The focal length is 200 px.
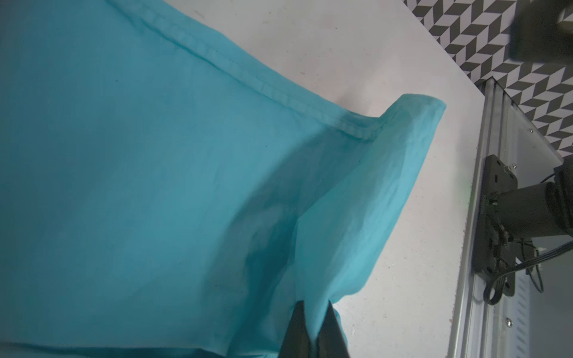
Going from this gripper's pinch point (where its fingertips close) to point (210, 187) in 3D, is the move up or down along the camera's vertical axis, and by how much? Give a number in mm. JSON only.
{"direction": "up", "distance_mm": 50}

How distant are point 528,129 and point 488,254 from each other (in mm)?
351

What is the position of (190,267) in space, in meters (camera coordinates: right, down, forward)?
(-0.066, 0.047, 0.123)

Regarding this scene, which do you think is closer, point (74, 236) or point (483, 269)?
point (74, 236)

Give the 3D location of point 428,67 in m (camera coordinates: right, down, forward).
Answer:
(0.224, -0.192, 0.343)

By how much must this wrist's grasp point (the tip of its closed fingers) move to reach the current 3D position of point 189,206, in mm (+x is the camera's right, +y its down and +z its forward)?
(-69, -39, 33)

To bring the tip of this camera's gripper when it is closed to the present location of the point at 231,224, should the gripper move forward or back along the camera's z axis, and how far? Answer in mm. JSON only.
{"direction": "forward", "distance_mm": 38}

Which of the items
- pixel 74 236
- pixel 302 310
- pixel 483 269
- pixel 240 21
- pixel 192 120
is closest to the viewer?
pixel 302 310

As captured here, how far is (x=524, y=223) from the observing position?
250 millimetres

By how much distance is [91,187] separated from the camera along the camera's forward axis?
0.365 ft

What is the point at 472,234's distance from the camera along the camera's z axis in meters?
0.269

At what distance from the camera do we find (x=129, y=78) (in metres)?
0.130

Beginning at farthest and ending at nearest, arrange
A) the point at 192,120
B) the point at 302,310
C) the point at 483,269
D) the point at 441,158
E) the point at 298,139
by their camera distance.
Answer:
the point at 441,158 > the point at 483,269 > the point at 298,139 > the point at 192,120 > the point at 302,310

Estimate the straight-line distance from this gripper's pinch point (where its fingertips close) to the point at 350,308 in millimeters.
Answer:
107

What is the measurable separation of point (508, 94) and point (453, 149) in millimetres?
278

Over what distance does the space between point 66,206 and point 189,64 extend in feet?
0.362

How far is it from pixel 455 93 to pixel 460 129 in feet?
0.241

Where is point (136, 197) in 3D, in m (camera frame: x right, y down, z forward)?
(-0.095, 0.006, 0.118)

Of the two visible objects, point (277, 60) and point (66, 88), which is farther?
point (277, 60)

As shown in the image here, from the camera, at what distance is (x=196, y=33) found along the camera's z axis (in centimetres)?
15.2

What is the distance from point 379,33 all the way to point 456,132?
0.191 m

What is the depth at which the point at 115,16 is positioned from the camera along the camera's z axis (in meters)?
0.136

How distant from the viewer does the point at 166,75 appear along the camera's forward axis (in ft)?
0.456

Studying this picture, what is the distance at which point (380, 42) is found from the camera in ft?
0.986

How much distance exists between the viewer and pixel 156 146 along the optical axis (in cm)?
12.7

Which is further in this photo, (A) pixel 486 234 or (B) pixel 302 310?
(A) pixel 486 234

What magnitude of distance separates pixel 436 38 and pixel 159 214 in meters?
0.581
